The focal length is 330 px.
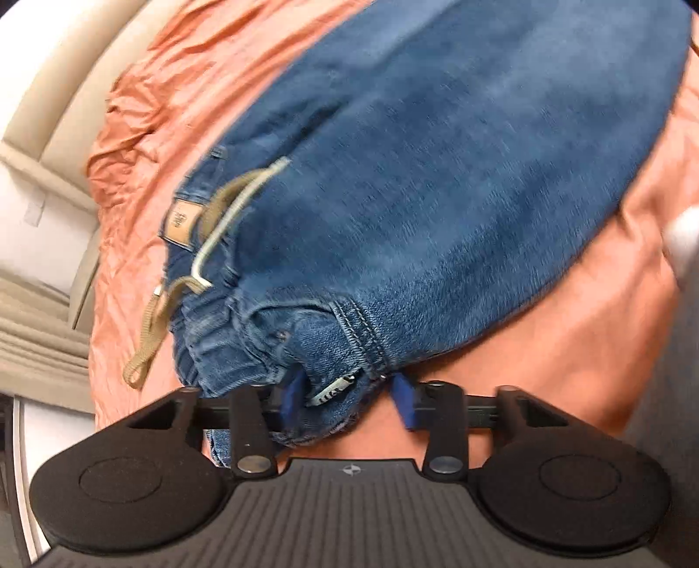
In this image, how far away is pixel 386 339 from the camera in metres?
0.13

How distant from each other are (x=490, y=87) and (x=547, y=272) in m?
0.13

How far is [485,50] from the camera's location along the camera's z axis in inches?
6.85

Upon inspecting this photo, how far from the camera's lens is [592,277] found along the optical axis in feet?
0.36

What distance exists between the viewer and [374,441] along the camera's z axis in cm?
13.4

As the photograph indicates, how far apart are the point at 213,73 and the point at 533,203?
26.54 inches

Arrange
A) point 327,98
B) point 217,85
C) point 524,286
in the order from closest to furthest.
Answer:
1. point 524,286
2. point 327,98
3. point 217,85

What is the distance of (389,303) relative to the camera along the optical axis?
0.13 metres

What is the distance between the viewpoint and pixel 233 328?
0.17 meters

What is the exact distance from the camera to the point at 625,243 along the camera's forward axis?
0.10 meters

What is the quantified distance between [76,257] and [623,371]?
67.07 inches

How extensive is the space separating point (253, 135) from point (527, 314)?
0.966 ft

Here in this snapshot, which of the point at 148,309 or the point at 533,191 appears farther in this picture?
the point at 148,309

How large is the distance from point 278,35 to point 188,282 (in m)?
0.49

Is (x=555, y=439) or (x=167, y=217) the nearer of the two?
(x=555, y=439)

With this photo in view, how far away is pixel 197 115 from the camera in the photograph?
430 mm

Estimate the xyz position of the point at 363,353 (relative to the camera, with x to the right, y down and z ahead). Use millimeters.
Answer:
(6, 24, 127)

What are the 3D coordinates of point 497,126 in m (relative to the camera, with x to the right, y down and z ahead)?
(0.084, -0.093, 0.152)

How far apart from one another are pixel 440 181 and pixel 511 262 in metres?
0.06

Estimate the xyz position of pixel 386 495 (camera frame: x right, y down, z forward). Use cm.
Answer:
(0.7, 3.9, 5.3)

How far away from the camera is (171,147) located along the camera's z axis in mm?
455

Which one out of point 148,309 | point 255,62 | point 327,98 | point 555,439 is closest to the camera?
point 555,439

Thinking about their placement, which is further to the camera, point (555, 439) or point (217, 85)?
point (217, 85)
